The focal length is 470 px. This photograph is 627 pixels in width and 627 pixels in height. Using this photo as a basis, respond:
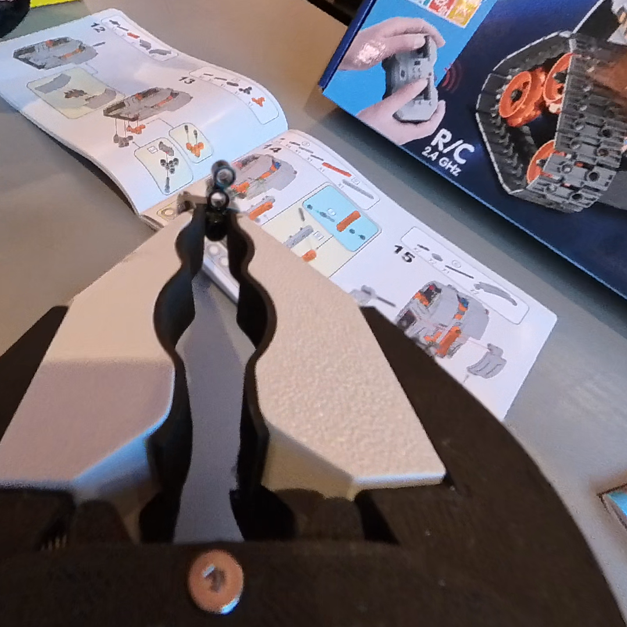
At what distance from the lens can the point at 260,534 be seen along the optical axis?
0.173m

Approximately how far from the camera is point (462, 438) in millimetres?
78

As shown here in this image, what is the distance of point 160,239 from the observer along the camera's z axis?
0.110 m

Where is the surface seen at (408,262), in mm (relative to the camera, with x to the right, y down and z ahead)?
(47, -29, 262)

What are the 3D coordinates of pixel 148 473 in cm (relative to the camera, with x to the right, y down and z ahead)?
(-2.5, 2.3, 7.0)

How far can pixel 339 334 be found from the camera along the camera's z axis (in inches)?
3.62

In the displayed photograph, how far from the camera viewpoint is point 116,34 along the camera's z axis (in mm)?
301

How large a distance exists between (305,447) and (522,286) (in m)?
0.239

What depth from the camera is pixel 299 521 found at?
0.263 feet

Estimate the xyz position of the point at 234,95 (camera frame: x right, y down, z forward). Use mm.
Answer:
(-50, -137, 274)

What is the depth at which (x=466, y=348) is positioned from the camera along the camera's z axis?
244 mm

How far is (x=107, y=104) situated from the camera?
0.252 meters

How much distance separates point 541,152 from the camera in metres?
0.254

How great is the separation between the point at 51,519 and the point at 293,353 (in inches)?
1.77
